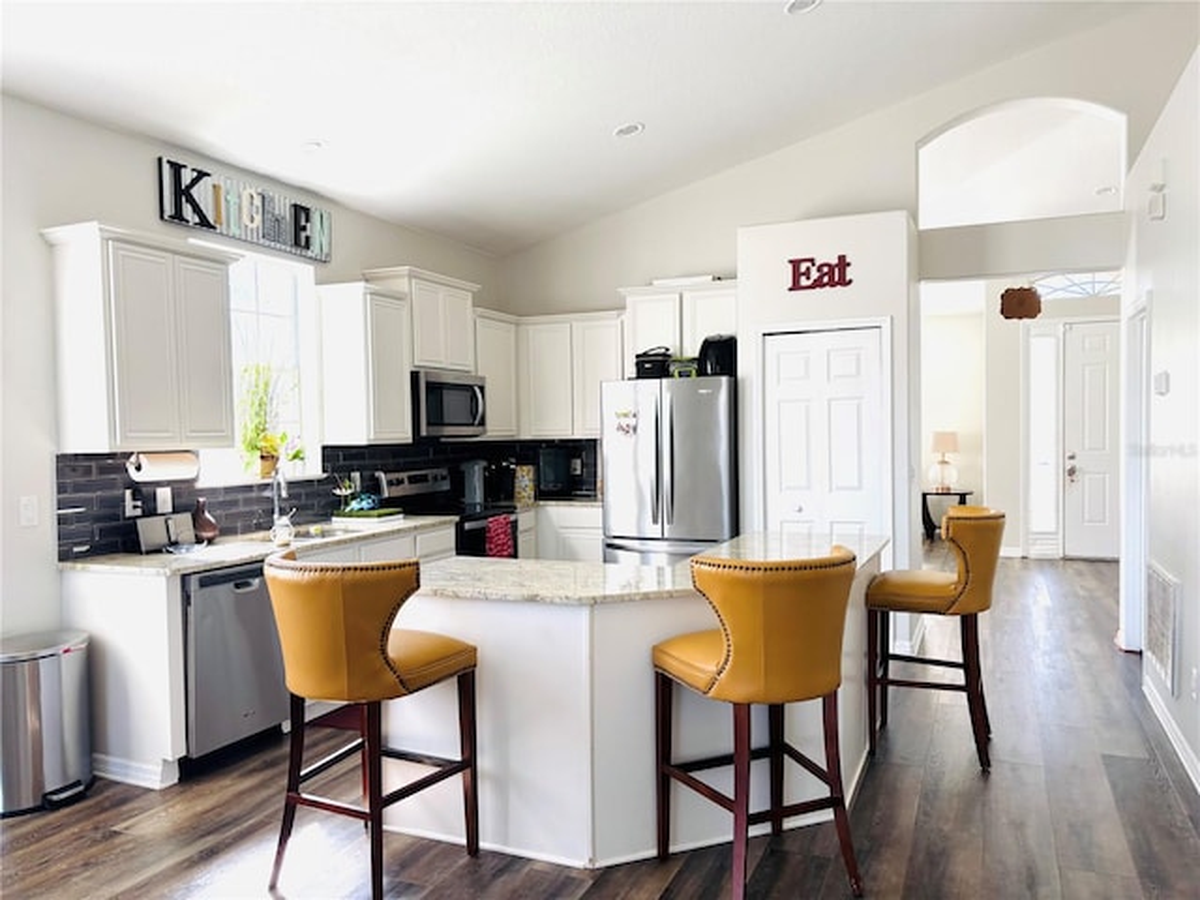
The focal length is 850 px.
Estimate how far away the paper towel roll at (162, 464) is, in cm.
385.2
